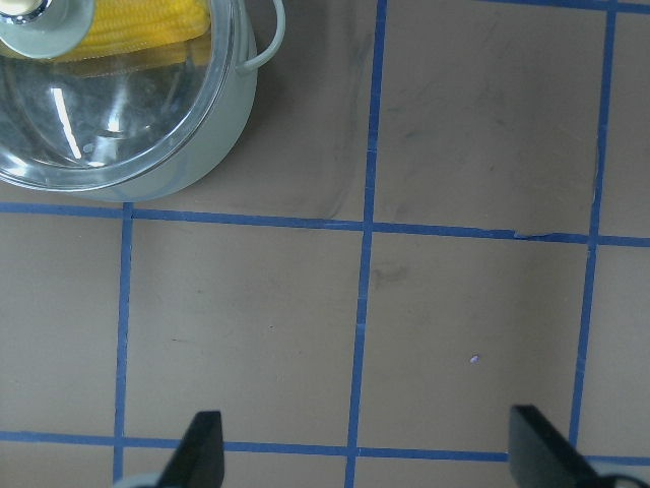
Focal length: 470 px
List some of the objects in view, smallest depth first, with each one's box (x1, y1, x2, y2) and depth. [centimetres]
- yellow corn cob: [55, 0, 210, 61]; 37.2 cm
- pot with glass lid: [0, 0, 285, 201]; 42.2 cm

